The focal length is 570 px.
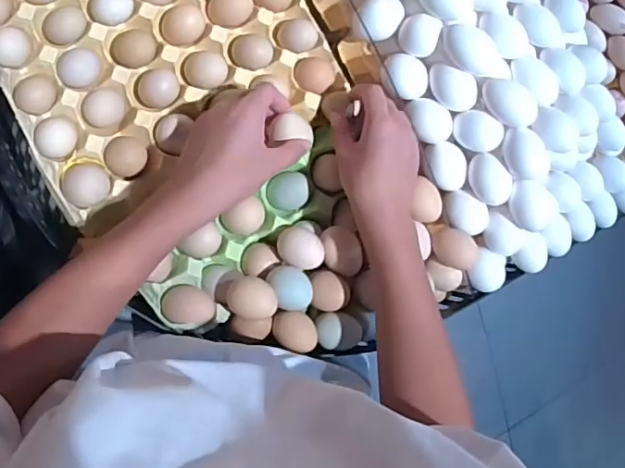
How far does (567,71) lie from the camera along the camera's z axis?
0.515 m

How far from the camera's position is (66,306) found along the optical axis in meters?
0.349

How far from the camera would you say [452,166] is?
1.786ft

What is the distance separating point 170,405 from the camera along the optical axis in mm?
287

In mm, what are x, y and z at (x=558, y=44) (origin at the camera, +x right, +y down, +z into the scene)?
(258, -208, 531)

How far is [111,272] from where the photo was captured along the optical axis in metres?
0.371

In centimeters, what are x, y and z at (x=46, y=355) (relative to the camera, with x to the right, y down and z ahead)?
(-17.5, 7.6, 33.9)

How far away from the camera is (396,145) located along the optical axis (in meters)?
0.476

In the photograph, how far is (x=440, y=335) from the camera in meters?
0.451

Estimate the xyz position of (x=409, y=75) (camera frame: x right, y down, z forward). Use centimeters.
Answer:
(9.7, -15.8, 53.9)

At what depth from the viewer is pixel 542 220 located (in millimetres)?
536

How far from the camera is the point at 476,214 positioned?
1.785 feet
